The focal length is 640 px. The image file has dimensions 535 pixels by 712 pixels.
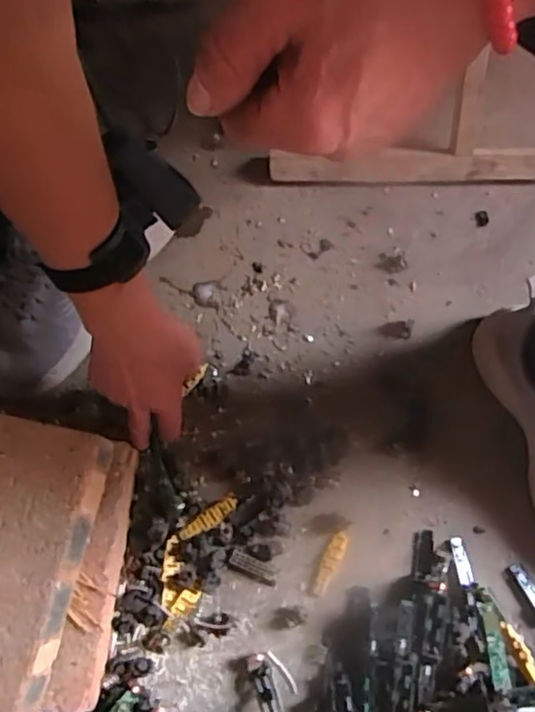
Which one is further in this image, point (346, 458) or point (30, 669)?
point (346, 458)

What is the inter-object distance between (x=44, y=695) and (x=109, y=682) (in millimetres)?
58

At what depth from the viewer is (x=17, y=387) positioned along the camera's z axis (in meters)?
0.600

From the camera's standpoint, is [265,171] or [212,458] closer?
[212,458]

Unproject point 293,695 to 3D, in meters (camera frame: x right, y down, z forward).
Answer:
(0.023, 0.291, 0.531)

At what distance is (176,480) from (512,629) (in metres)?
0.322

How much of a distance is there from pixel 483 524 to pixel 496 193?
35.3 cm

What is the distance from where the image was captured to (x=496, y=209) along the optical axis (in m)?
0.681

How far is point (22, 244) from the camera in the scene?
1.787 feet

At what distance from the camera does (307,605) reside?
21.77 inches

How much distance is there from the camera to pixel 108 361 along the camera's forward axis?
19.94 inches

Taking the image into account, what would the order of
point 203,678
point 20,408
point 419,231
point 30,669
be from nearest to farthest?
point 30,669
point 203,678
point 20,408
point 419,231

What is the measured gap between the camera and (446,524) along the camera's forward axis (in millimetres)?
576

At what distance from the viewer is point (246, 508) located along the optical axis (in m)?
0.584

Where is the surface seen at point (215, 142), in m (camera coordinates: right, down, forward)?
(-0.056, -0.233, 0.709)

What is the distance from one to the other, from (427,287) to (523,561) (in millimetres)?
283

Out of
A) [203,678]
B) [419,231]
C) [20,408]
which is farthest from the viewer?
[419,231]

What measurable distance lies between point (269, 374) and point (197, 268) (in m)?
0.139

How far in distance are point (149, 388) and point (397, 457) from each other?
0.245 metres

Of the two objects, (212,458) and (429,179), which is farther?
(429,179)

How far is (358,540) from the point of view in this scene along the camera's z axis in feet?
1.875

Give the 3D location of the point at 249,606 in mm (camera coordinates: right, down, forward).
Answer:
(-15, 225, 561)

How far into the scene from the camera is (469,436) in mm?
602
